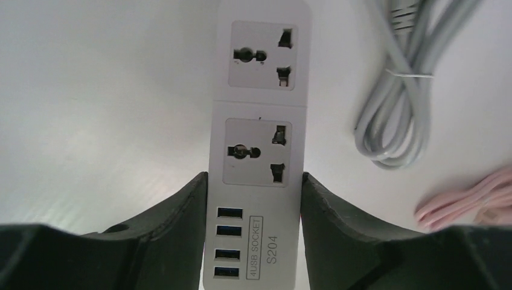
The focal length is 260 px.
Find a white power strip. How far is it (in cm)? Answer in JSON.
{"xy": [264, 36], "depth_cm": 12.6}
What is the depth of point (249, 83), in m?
0.125
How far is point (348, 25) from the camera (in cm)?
19.1
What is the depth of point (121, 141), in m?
0.174
